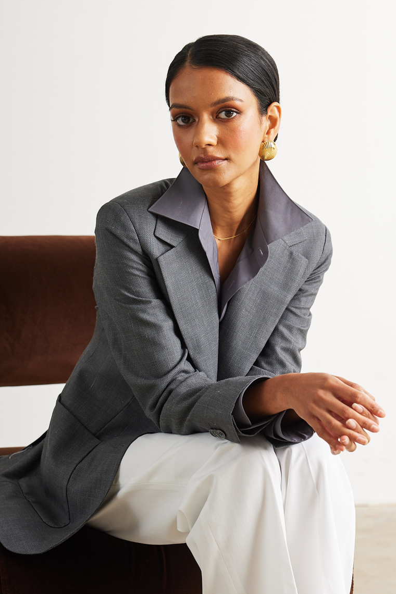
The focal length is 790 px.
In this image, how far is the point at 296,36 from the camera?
319cm

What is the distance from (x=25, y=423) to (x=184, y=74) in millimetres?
1880

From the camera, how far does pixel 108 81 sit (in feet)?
10.0

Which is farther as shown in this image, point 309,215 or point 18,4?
point 18,4

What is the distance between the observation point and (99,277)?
157cm

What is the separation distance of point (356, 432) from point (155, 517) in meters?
0.39

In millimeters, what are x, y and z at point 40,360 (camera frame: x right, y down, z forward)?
(-407, 164, 2063)

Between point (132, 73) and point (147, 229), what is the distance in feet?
5.61

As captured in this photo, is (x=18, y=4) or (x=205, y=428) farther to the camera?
(x=18, y=4)

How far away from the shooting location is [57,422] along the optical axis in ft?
5.22

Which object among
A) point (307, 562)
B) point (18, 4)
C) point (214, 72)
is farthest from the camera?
point (18, 4)

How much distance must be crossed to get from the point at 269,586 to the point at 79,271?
1119 mm

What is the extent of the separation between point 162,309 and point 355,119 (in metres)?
2.02

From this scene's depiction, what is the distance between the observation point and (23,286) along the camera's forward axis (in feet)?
6.68

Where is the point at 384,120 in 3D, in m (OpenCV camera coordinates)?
(0.78, -0.74, 3.25)

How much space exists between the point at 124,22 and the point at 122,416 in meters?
1.98

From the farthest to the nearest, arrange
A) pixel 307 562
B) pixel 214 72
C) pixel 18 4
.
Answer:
1. pixel 18 4
2. pixel 214 72
3. pixel 307 562

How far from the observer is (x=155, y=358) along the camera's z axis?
147 centimetres

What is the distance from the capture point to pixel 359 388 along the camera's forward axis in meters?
1.26

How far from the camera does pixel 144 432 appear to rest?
1.54 meters

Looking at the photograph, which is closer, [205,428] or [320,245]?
[205,428]

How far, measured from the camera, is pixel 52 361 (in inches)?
81.7

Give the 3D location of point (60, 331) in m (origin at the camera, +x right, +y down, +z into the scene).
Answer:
(-0.36, 0.09, 2.07)
